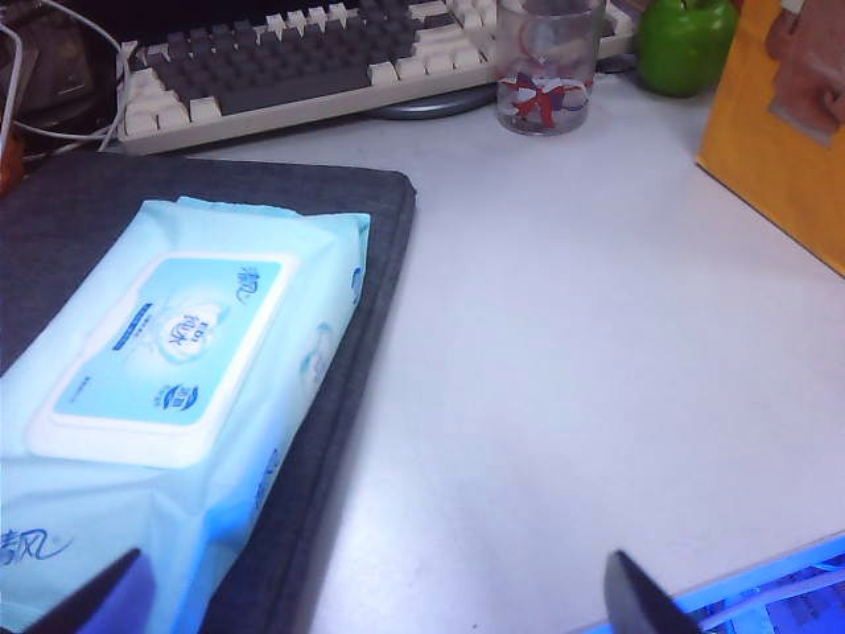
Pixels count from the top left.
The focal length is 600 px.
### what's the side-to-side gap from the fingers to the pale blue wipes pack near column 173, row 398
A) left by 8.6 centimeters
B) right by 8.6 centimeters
A

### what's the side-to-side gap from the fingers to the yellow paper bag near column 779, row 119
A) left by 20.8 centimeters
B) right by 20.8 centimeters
B

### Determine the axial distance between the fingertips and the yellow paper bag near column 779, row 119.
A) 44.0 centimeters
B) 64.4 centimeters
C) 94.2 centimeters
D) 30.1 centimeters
D

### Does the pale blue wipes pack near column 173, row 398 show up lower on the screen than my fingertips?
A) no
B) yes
A

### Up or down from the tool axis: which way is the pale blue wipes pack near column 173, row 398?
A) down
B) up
A

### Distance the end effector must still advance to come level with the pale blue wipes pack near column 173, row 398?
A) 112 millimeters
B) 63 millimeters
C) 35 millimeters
A

